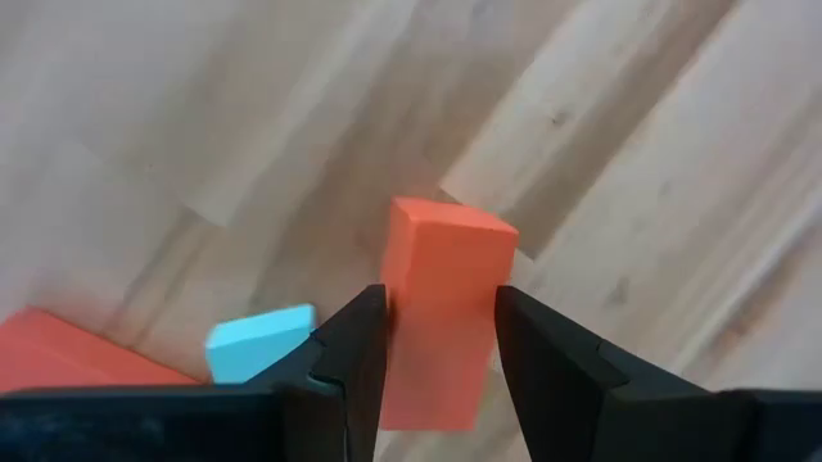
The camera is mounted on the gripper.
- In which direction, leftward or rightward from the camera, would a sideways sweep of the light blue block at column 261, row 340 bring it into contact with the red-orange block at column 442, row 308?
= rightward
- Which side of the light blue block at column 261, row 340 needs a block so the red-orange block at column 442, row 308 can't slide sideways into it, right or left, from the camera's view?
= right
